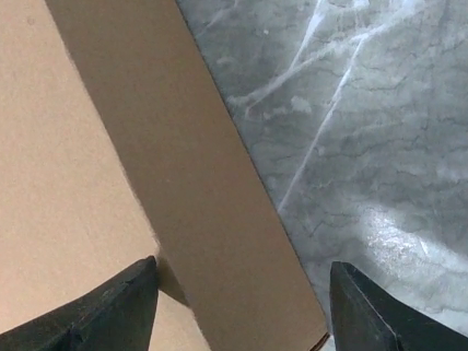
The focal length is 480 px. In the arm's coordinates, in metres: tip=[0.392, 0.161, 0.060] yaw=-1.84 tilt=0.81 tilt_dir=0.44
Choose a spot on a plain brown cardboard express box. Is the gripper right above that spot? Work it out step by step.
Plain brown cardboard express box: at (22, 67)
Spot straight below the gripper: (320, 230)
Gap right in the image: about -0.087 m
Gap up in the image: about 0.063 m
Image right, in the arm's axes = (cos(yaw), sin(yaw)) = (cos(-1.84), sin(-1.84)) = (-0.266, -0.964)
Image up, in the arm's axes = (-sin(yaw), cos(yaw)) = (0.964, -0.266)
Move = gap right * image right + gap up * image up = -0.087 * (-0.266, -0.964) + 0.063 * (0.964, -0.266) = (0.084, 0.067) m
Target = tip + move = (0.392, 0.161) + (0.084, 0.067) = (0.476, 0.228) m
Length of the move = sqrt(0.084^2 + 0.067^2) = 0.107 m
Lined up (within 0.02 m)? 0.107 >= 0.02, so no
